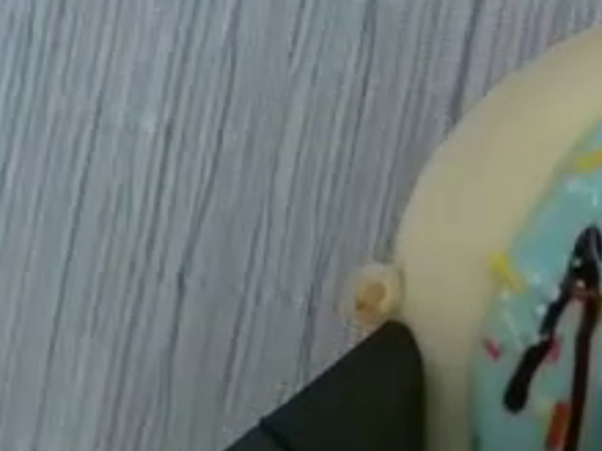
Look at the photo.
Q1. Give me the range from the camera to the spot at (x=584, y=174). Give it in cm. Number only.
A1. 8.3

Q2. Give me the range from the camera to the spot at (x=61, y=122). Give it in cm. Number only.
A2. 14.1

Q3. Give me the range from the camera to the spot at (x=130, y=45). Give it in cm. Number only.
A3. 13.9

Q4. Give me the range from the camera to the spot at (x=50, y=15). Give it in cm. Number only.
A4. 14.1

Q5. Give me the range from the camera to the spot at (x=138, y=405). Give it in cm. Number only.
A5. 14.1

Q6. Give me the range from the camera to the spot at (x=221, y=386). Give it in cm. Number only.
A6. 13.9

